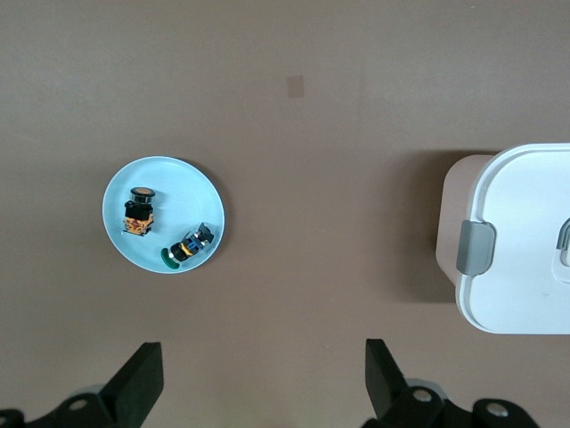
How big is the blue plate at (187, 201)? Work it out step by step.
True size ≈ 18.5 cm
Edges: (102, 214), (223, 214)
Size in pixels = 223 - 102 = 121 px
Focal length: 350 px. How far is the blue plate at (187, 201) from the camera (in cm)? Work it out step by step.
Depth = focal length * true size / size in pixels = 350 * 18.5 / 121 = 53.5 cm
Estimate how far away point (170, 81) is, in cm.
49.0
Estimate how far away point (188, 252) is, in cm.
51.6
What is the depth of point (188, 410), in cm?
64.0
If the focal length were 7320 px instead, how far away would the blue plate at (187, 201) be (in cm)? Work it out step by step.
Depth = focal length * true size / size in pixels = 7320 * 18.5 / 121 = 1119.2 cm
